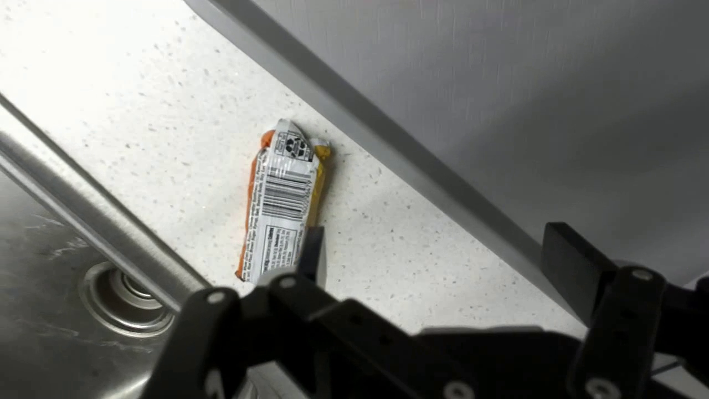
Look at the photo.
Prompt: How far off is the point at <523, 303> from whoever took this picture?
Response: 11.6 inches.

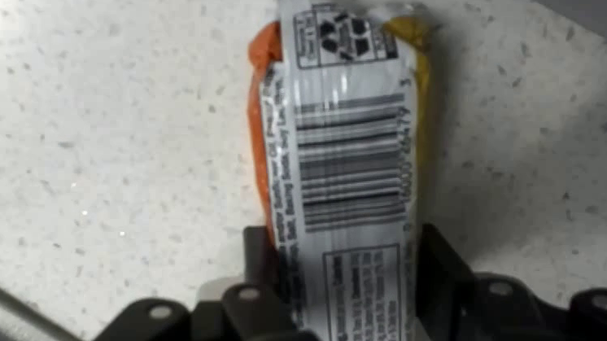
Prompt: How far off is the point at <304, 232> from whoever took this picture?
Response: 5.9 inches.

